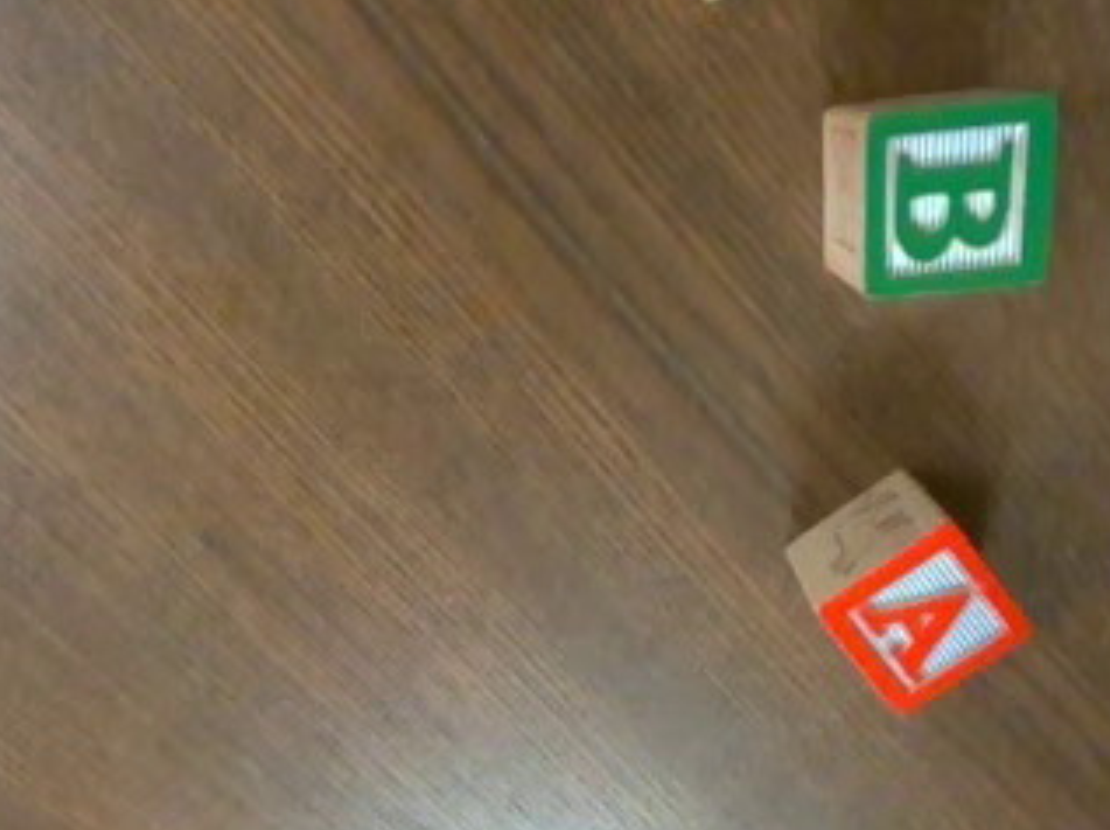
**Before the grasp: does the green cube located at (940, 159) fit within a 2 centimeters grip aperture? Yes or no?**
No

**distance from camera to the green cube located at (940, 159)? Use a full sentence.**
Along the camera's viewing axis, the green cube located at (940, 159) is 18.3 centimeters out.

